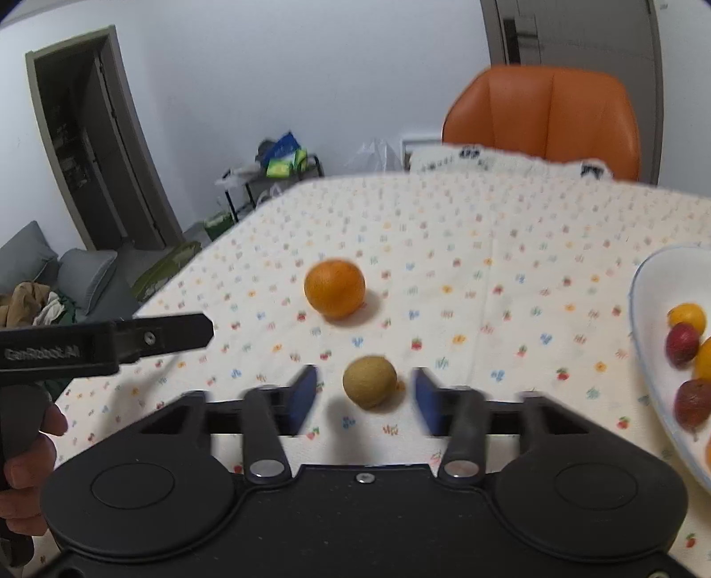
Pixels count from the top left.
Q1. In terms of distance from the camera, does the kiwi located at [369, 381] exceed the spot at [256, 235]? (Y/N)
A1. N.

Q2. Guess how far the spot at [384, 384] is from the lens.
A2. 16.1 centimetres.

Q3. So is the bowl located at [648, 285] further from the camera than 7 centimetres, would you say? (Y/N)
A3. Y.

